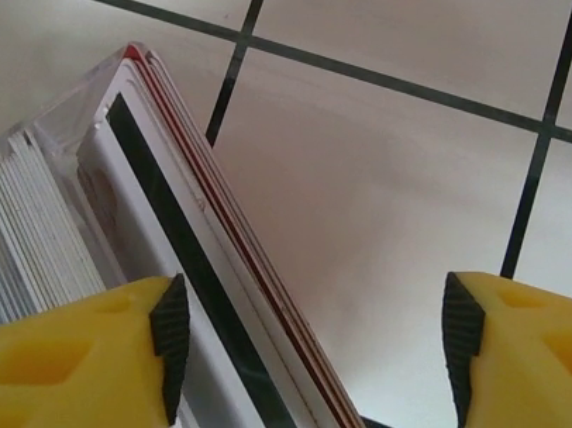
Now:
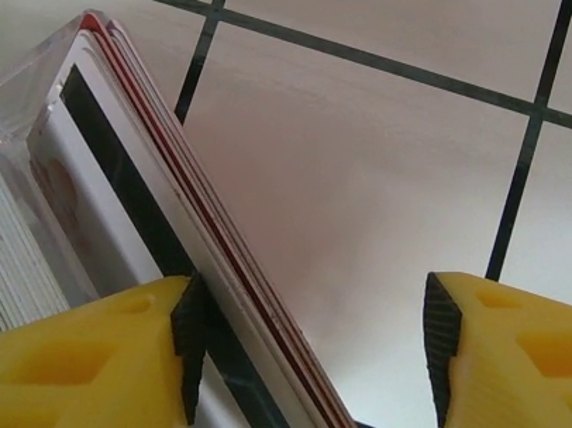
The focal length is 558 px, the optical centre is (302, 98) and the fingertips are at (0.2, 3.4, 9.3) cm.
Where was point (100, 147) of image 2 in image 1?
[138, 162]
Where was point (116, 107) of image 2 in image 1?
[152, 127]
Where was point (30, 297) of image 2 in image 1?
[77, 289]
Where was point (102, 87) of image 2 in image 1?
[140, 110]
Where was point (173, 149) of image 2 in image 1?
[202, 165]
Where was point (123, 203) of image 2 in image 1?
[155, 211]
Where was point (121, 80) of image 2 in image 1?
[158, 104]
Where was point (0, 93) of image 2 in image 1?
[55, 113]
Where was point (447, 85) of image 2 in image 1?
[459, 104]
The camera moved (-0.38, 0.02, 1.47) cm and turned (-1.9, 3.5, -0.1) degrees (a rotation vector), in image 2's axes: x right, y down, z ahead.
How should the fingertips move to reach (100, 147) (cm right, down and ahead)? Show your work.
In image 1: (138, 162)
Lens distortion: small
Corrected for the turn = (138, 162) rotated by (1.9, -3.5, 0.1) degrees = (101, 144)
Parallax in y = 144 - 147 = -3 px, too small to triangulate
Estimated depth: about 9.0 cm
Right of the camera = (x - centre x) * depth / focal length = (100 - 302) * 9.0 / 558 = -3.3 cm
Down from the camera = (y - centre y) * depth / focal length = (147 - 98) * 9.0 / 558 = 0.8 cm
From the fingertips = (right, down, depth) - fingertips = (-3.3, 0.8, 9.0) - (0.2, 3.4, 9.3) = (-3.5, -2.6, -0.3) cm
Would the fingertips close on that exact spot? no
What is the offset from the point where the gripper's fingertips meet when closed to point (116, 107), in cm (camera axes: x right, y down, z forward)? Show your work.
In image 1: (152, 127)
Lens distortion: small
Corrected for the turn = (152, 127) rotated by (1.9, -3.5, 0.1) degrees = (115, 109)
Parallax in y = 109 - 107 = 2 px, too small to triangulate
Estimated depth: about 8.8 cm
Right of the camera = (x - centre x) * depth / focal length = (116 - 302) * 8.8 / 558 = -2.9 cm
Down from the camera = (y - centre y) * depth / focal length = (107 - 98) * 8.8 / 558 = 0.1 cm
From the fingertips = (right, down, depth) - fingertips = (-2.9, 0.1, 8.8) - (0.2, 3.4, 9.3) = (-3.1, -3.3, -0.5) cm
Would the fingertips close on that exact spot? no
